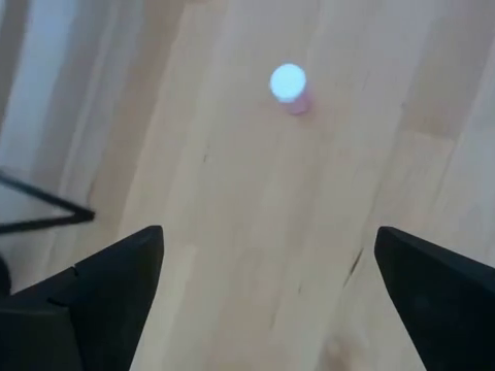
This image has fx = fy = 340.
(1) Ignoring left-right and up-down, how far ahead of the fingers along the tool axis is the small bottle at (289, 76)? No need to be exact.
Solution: Looks like 16 cm.
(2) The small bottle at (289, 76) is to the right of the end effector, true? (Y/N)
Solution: Y
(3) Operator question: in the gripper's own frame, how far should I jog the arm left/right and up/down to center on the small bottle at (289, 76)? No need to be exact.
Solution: Shift 3 cm right and 5 cm up.
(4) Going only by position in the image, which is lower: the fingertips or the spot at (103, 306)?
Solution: In the image, the spot at (103, 306) appears lower than the fingertips.
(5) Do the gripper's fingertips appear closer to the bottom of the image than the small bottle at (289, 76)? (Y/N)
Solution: Y.
